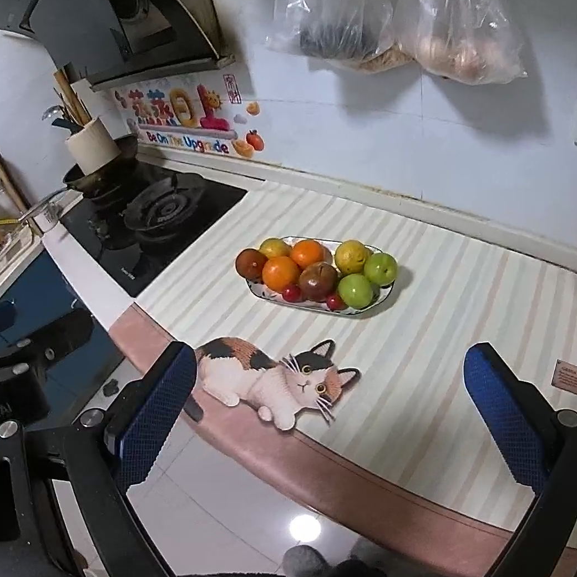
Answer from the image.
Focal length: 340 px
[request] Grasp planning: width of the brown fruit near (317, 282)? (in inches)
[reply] roughly 2.7 inches
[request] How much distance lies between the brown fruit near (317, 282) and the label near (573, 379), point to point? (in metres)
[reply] roughly 0.450 metres
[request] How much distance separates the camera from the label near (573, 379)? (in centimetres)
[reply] roughly 40.6 centimetres
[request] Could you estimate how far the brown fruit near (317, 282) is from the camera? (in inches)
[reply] roughly 21.7 inches
